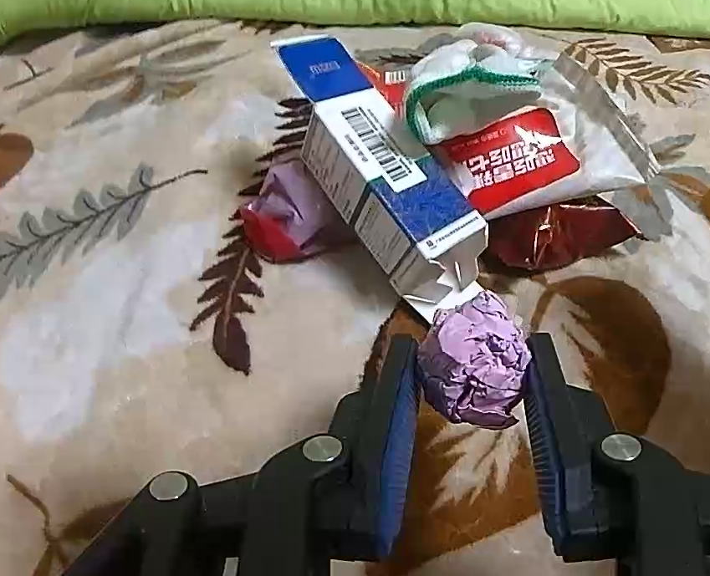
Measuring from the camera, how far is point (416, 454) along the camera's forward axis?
0.533 ft

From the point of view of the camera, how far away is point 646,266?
0.220 m

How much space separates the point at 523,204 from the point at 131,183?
212 millimetres

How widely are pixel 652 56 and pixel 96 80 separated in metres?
0.529

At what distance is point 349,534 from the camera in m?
0.072

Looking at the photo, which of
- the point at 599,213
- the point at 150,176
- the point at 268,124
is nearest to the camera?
the point at 599,213

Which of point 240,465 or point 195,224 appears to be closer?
point 240,465

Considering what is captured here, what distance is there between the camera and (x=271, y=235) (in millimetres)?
225

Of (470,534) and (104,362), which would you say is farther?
(104,362)

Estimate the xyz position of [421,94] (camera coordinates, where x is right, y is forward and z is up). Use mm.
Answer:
(22, 173, 68)

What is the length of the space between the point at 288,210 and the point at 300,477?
156 mm

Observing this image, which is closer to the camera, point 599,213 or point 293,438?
point 293,438

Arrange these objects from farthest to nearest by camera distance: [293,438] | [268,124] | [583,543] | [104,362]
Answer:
[268,124]
[104,362]
[293,438]
[583,543]

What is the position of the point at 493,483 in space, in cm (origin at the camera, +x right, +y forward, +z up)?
(4.1, 15.3, -6.4)

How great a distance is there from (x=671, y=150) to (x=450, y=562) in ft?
0.992

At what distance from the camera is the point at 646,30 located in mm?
448

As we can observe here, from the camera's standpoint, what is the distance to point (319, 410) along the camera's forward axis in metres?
0.176

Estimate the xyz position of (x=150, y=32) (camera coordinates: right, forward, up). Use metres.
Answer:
(-0.209, 0.424, 0.231)

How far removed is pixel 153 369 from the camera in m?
0.187

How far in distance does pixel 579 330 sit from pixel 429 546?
110mm

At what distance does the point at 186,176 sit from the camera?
0.870ft

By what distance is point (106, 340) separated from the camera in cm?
19.6

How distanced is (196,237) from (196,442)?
0.352 ft
